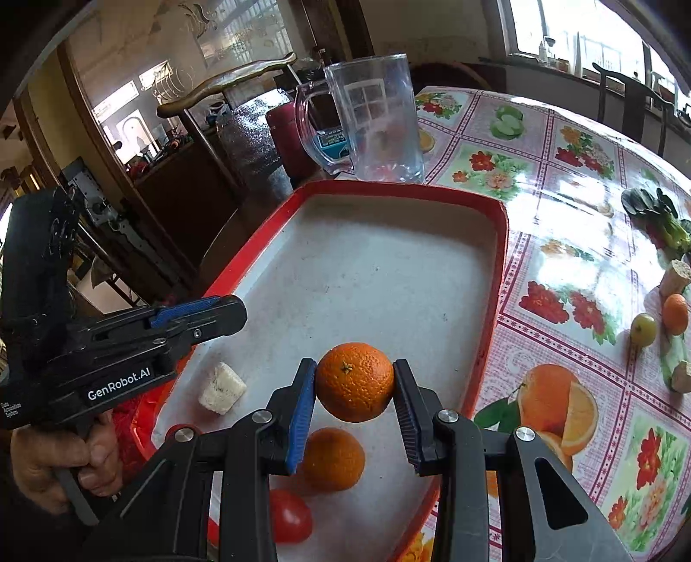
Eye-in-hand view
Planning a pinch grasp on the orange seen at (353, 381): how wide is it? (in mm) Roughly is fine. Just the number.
33
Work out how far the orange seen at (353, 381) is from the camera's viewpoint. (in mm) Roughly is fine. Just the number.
101
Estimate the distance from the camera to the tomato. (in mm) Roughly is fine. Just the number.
95
